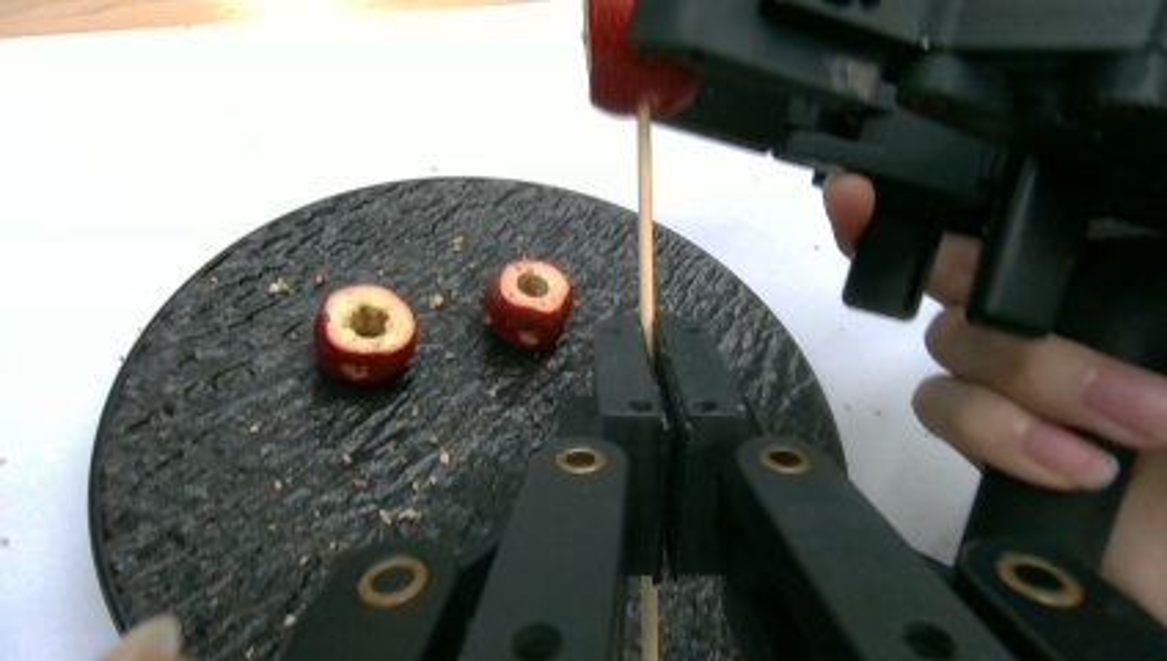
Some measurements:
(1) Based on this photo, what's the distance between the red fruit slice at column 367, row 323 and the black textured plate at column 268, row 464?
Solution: 48 mm.
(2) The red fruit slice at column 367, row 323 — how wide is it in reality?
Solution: 28 mm.
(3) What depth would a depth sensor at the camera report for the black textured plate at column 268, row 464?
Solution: 156 mm.
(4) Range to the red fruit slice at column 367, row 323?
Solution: 182 mm.
